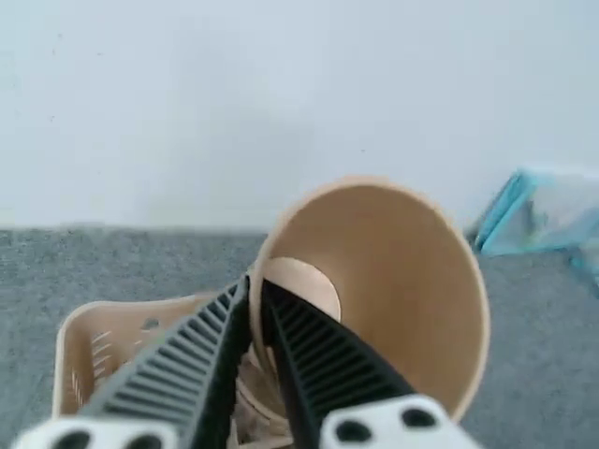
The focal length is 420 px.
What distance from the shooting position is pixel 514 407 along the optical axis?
387 millimetres

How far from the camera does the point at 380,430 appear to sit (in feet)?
0.23

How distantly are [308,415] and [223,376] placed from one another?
0.077 ft

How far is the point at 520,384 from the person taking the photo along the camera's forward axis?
0.40m

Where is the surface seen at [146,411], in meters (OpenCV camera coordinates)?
(-0.027, 0.035, 0.079)

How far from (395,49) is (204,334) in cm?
30.3

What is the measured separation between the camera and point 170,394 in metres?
0.08

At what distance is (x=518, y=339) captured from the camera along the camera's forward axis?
1.404ft

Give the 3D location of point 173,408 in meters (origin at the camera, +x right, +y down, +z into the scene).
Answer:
(-0.022, 0.035, 0.080)

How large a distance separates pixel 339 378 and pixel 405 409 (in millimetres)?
17

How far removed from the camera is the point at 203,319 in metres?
0.11

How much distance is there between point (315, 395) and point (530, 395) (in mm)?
402

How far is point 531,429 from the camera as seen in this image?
382mm

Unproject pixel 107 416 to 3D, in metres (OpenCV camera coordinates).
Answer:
(-0.034, 0.035, 0.078)

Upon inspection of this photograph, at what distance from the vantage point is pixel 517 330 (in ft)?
1.42

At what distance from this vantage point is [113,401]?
8.2 cm
